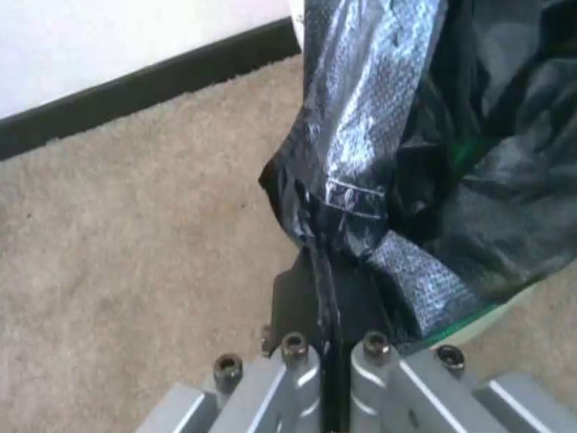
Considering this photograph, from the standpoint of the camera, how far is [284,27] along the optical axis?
0.567 m

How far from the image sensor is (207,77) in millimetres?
579

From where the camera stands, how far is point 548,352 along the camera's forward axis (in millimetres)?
371

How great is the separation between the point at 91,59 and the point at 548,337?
66.6cm

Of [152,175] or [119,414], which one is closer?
[119,414]

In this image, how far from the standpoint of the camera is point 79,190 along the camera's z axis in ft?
1.758

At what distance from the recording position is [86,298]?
0.463m

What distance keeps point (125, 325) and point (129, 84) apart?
0.292 m

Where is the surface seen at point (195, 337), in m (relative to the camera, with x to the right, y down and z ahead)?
(-0.115, 0.113, 0.425)

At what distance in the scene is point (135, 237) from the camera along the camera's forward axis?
1.612ft

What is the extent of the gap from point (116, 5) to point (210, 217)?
0.835 feet

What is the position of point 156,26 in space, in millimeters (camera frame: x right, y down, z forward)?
(-195, -210, 520)

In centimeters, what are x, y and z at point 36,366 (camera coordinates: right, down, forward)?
(-32.2, 14.3, 43.5)

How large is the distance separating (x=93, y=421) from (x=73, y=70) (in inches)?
15.05

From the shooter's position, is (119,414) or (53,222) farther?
(53,222)

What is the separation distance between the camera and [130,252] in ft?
1.588

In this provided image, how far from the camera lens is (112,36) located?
511mm

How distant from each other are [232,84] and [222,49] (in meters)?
0.043

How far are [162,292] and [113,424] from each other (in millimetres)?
126

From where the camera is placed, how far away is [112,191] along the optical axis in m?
0.527
